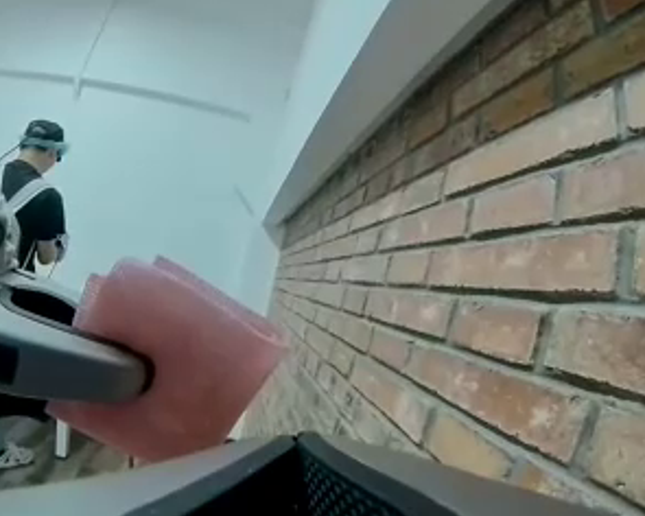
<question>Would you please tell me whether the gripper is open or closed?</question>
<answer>Closed on an item.</answer>
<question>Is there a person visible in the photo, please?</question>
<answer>Yes, there is.</answer>
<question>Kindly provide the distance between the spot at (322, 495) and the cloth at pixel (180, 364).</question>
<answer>102 mm.</answer>
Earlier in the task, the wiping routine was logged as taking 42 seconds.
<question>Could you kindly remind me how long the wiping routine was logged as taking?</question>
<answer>The wiping routine was logged as taking 42 seconds.</answer>
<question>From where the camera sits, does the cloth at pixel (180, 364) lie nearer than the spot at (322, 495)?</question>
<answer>No.</answer>
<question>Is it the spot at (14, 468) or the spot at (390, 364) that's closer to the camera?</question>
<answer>The spot at (390, 364).</answer>
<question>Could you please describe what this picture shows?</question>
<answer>A gripper holds a folded pink cloth near a brick wall, while a person in a black top and cap stands in the background on the left.</answer>
